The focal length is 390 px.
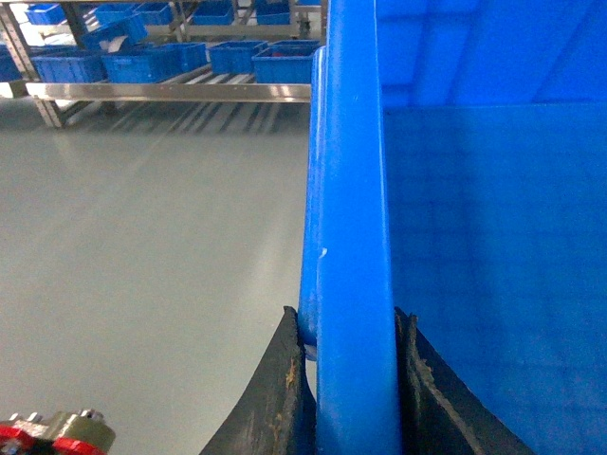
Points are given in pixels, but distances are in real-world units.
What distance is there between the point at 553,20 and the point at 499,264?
0.147 meters

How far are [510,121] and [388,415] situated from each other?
277mm

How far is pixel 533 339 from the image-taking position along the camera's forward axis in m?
0.221

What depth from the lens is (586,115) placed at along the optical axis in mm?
281

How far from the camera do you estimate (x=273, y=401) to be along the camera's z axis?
0.068m

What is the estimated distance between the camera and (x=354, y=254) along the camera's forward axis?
0.272 ft

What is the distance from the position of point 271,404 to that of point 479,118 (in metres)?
0.281

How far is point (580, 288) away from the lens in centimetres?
23.5

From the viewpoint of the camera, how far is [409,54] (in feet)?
0.813

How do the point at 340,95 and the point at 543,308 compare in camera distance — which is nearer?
the point at 340,95

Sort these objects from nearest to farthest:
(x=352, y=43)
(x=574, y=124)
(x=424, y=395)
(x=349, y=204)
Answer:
(x=424, y=395) → (x=349, y=204) → (x=352, y=43) → (x=574, y=124)

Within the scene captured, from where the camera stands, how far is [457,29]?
0.754 feet

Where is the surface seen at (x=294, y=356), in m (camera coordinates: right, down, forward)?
(-0.004, 0.024, 0.076)

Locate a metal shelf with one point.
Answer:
[172, 92]

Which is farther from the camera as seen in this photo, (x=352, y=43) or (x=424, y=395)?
(x=352, y=43)

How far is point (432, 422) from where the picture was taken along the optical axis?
0.065 m

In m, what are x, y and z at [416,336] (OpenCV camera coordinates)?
(0.022, 0.022, 0.080)
